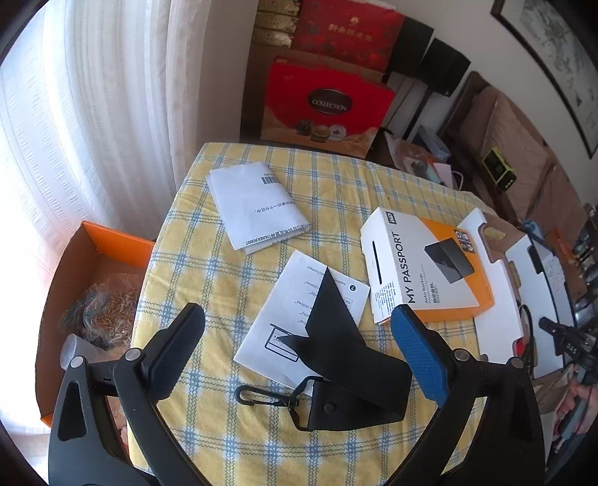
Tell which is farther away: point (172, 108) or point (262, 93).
point (262, 93)
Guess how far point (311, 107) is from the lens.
around 52.6cm
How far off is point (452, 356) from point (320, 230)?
around 17.9cm
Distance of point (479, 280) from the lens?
around 18.8cm
